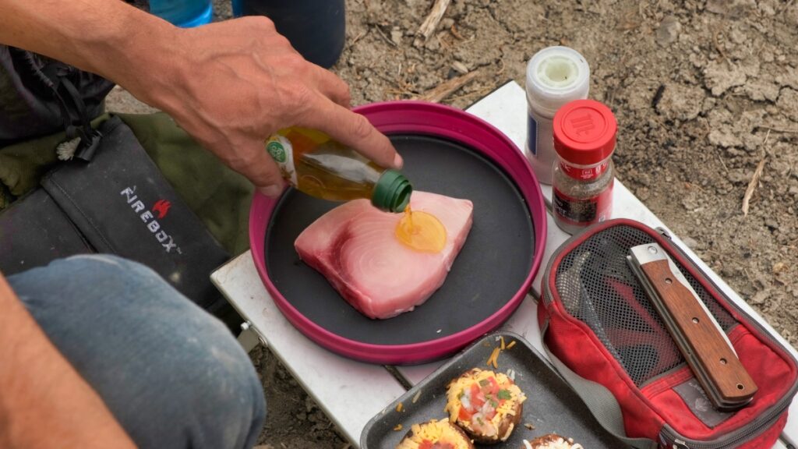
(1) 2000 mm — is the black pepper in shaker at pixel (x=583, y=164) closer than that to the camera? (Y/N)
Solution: Y.
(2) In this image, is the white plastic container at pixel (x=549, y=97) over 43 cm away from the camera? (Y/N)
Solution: Y.
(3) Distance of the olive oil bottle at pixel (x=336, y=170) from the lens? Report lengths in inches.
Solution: 39.2 in from the camera.
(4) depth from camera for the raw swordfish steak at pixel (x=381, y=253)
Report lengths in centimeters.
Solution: Depth: 98.5 cm.
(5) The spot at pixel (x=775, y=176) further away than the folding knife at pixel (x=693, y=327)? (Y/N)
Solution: Y.
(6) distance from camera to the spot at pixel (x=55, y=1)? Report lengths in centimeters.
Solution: 94.3 cm or so.
